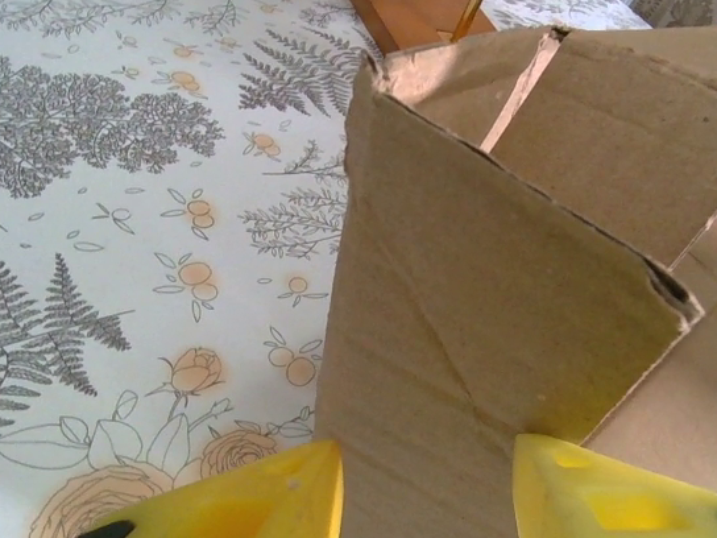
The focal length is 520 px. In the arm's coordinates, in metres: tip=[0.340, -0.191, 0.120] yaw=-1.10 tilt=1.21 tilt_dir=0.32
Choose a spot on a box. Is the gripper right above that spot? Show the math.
Box: pixel (498, 313)
Where the gripper would land: (372, 520)
Gap right in the picture ≈ 0.000 m
Gap up in the picture ≈ 0.013 m
Picture right, in the arm's axes = (cos(yaw), sin(yaw)) = (cos(-1.10), sin(-1.10)) = (0.454, -0.891)
Picture up, in the arm's axes = (-sin(yaw), cos(yaw)) = (0.891, 0.454)
Move = gap right * picture right + gap up * picture up = 0.000 * (0.454, -0.891) + 0.013 * (0.891, 0.454) = (0.012, 0.006) m
Target = tip + move = (0.340, -0.191) + (0.012, 0.006) = (0.352, -0.185) m
Distance to move = sqrt(0.012^2 + 0.006^2) = 0.013 m
Lined up (within 0.02 m)? 0.013 < 0.02, so yes
